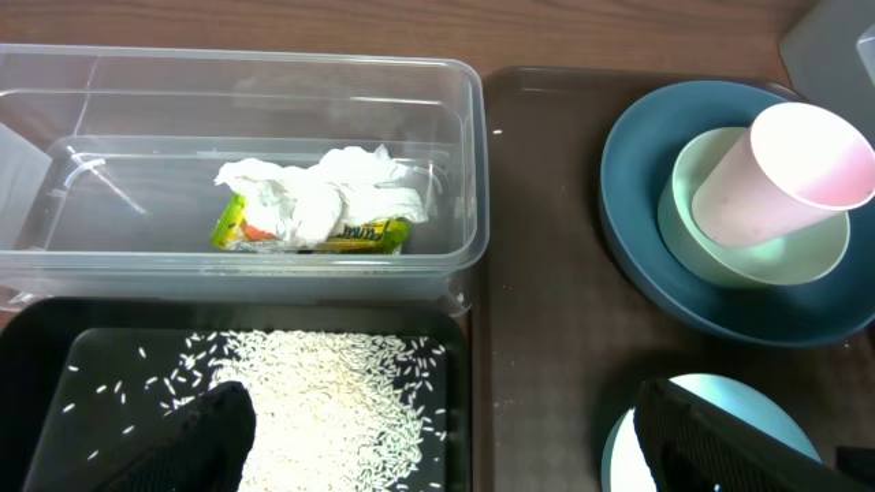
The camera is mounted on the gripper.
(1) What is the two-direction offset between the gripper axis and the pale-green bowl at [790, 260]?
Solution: 9.5 inches right, 2.8 inches down
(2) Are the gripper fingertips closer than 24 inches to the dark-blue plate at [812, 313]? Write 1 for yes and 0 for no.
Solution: 1
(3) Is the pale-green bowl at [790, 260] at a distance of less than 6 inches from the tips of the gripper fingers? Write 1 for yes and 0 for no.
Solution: 0
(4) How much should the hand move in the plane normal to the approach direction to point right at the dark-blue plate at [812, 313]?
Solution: 9.7 inches right, 3.8 inches down
